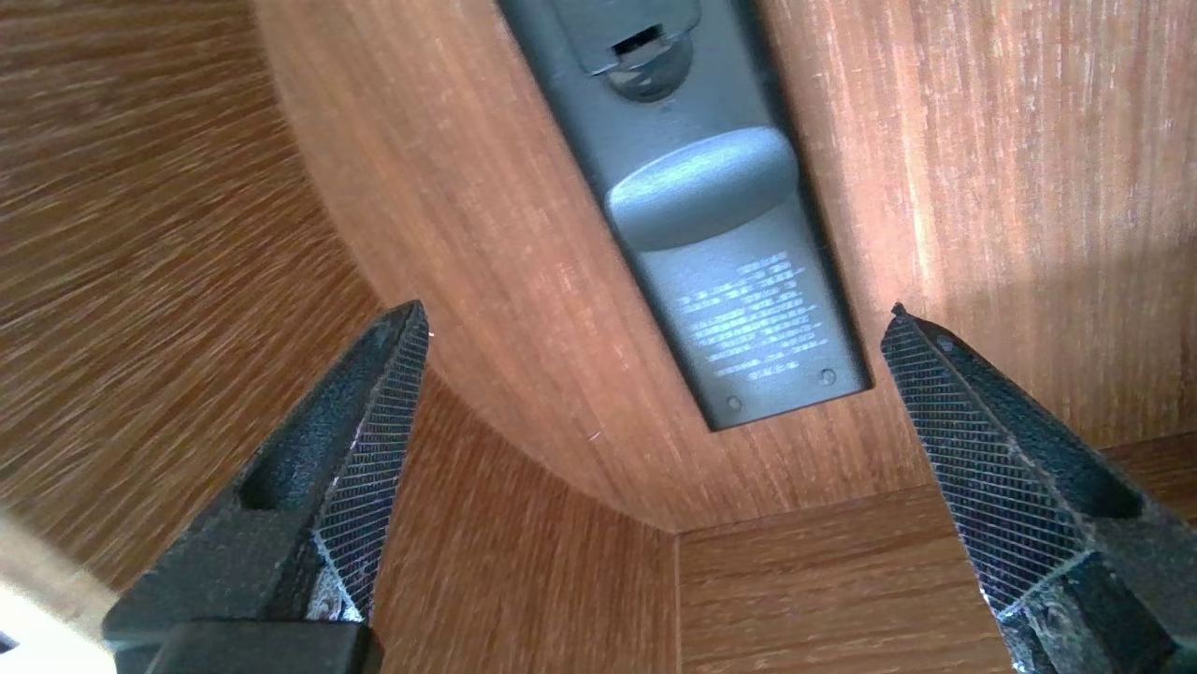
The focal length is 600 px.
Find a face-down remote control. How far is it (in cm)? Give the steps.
Position in the image: (720, 233)
Edges: (611, 229), (792, 140)
Size in the image = sqrt((792 - 611)^2 + (229 - 140)^2) = 202 px
Physical size: about 4.7 cm
Distance = focal length * physical size / size in the image = 600 * 4.7 / 202 = 14.0 cm
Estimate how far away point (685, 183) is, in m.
0.144
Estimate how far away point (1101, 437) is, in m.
0.196
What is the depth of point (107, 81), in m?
0.115
